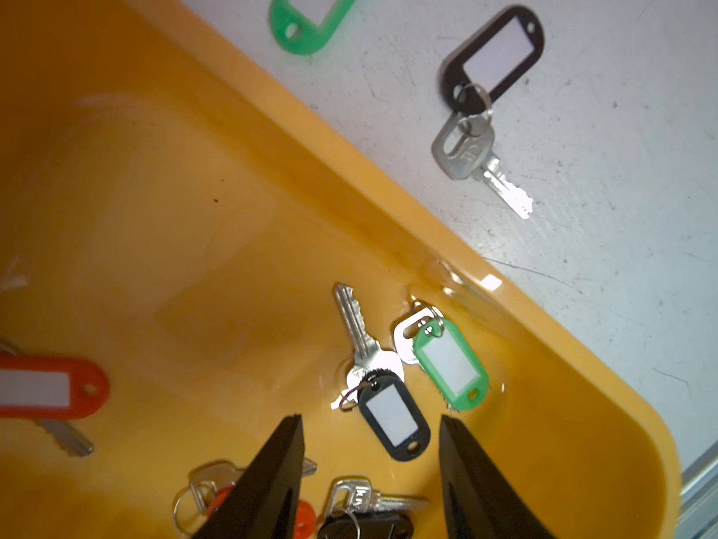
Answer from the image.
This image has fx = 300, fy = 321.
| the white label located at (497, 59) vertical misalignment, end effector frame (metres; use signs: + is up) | +0.10 |
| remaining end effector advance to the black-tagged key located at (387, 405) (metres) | 0.03 |
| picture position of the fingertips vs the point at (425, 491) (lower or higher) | higher |
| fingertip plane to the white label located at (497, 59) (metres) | 0.08 |
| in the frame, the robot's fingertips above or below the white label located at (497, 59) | below |
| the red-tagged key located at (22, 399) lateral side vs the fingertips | left |
